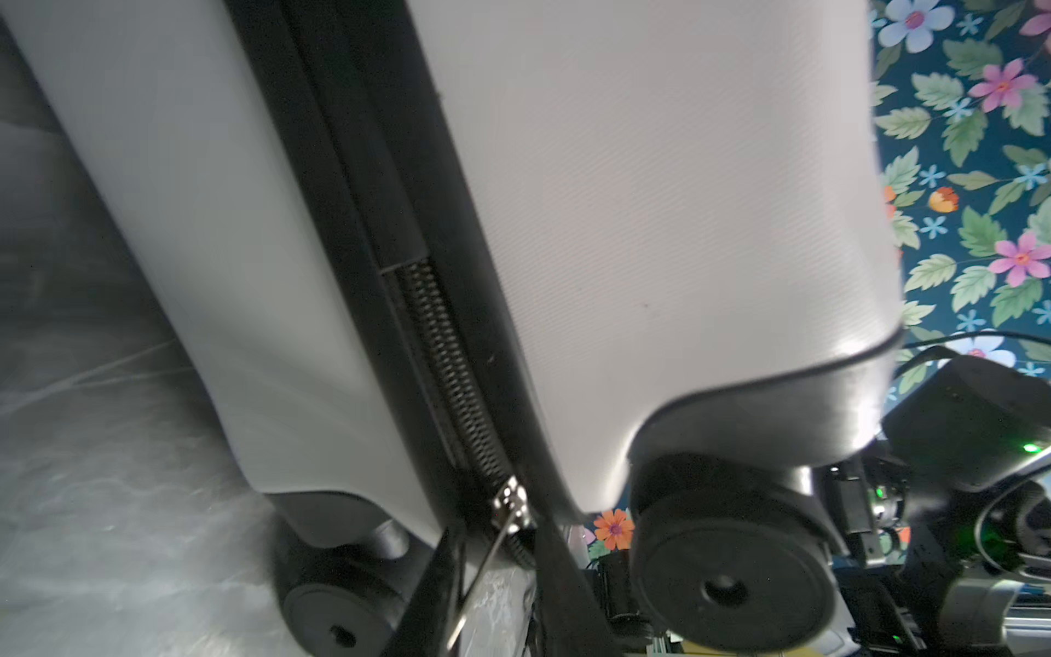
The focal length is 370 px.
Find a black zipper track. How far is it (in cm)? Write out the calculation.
Position in the image: (417, 281)
Edge pixels: (409, 264), (499, 490)
Size in the image = √((499 − 409)² + (490 − 264)²) = 243 px
True size ≈ 5.8 cm
Depth = focal length × true size / size in the image = 370 × 5.8 / 243 = 8.8 cm
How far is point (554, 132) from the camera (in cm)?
6.3
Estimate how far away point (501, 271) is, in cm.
7.7
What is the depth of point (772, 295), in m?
0.067
